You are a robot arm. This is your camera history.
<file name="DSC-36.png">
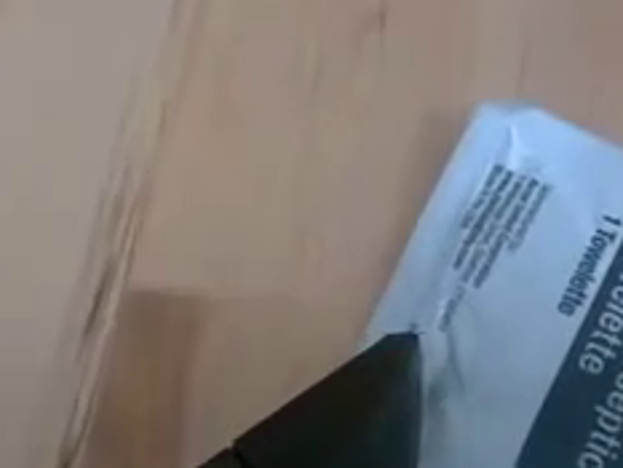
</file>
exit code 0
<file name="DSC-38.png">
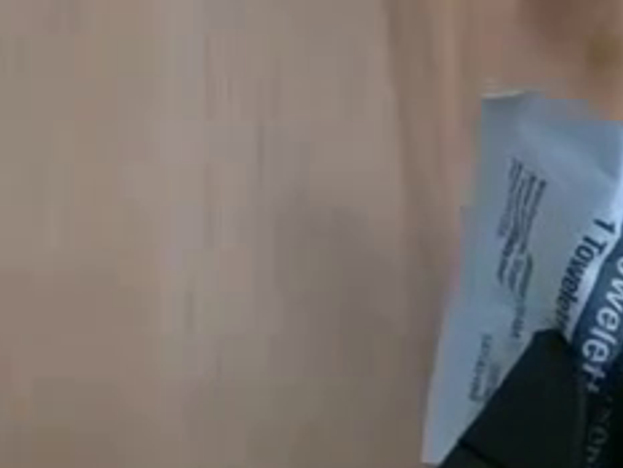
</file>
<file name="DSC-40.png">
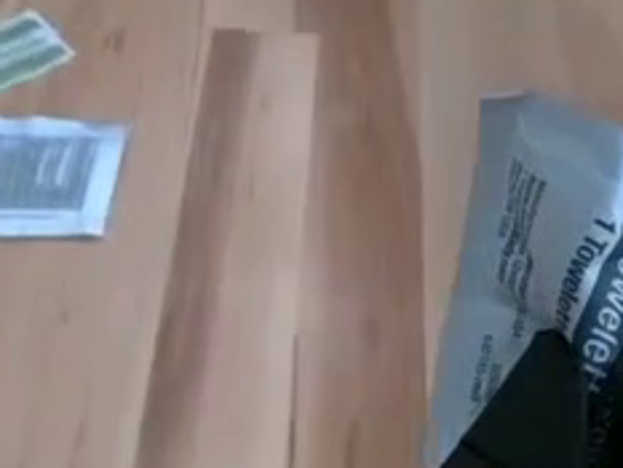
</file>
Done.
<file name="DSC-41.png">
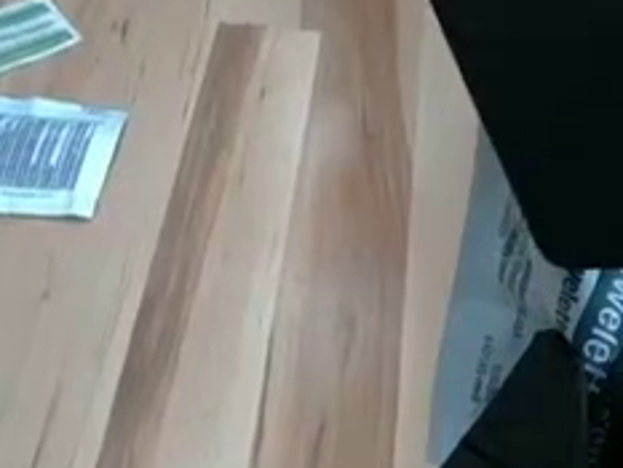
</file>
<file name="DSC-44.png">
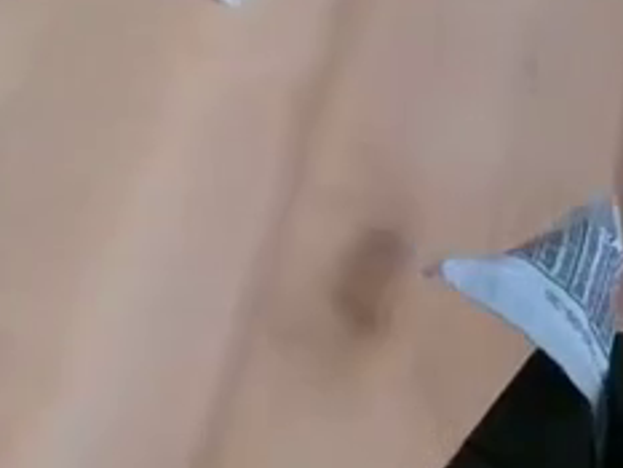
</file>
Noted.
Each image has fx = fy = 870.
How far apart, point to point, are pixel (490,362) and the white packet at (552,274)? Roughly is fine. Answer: approximately 13 centimetres
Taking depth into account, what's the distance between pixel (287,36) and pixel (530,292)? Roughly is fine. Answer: approximately 19 centimetres
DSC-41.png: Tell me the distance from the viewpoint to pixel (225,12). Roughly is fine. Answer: approximately 40 centimetres
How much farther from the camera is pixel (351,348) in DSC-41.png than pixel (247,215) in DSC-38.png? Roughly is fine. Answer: 16 centimetres
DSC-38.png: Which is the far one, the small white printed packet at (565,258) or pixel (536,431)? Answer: the small white printed packet at (565,258)
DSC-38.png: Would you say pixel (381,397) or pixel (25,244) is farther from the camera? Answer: pixel (25,244)
